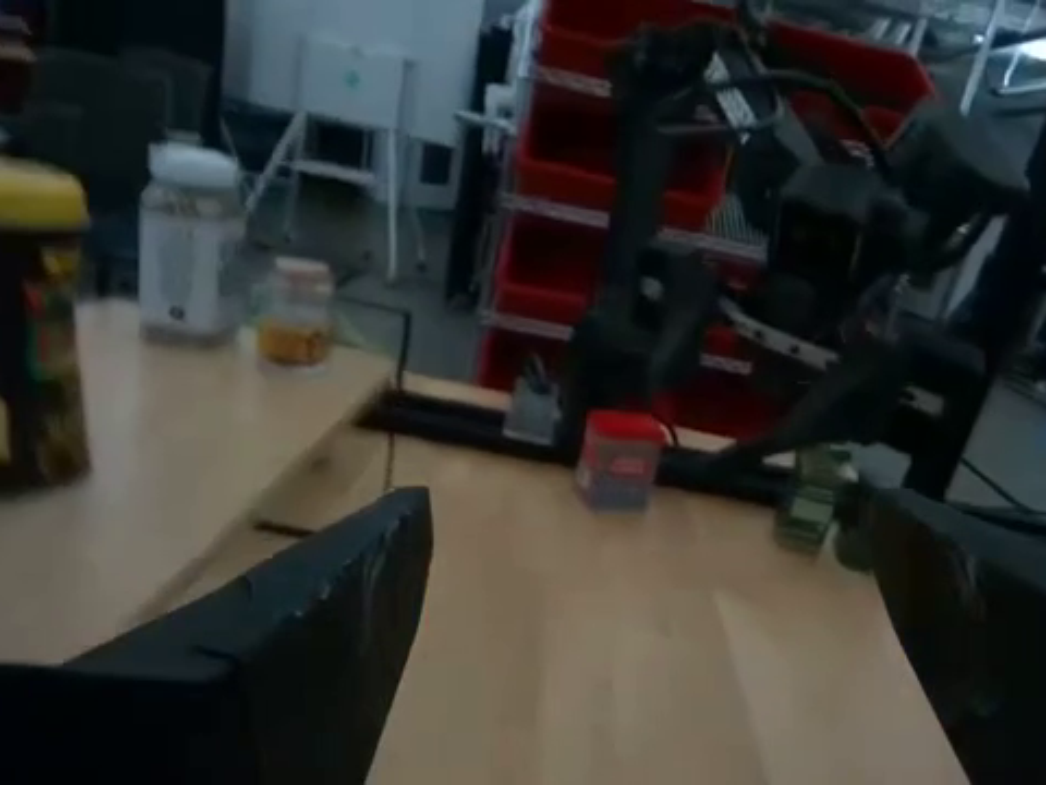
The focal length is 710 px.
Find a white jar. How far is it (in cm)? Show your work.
Position in the image: (190, 199)
Endpoints: (192, 147), (192, 341)
Apparent size = 341 − 147 = 194 px
True size ≈ 10.7 cm
Distance from the camera = focal length × true size / apparent size = 710 × 10.7 / 194 = 39.2 cm
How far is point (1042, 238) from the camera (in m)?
0.631
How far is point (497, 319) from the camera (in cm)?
198.5
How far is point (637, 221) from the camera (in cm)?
65.7
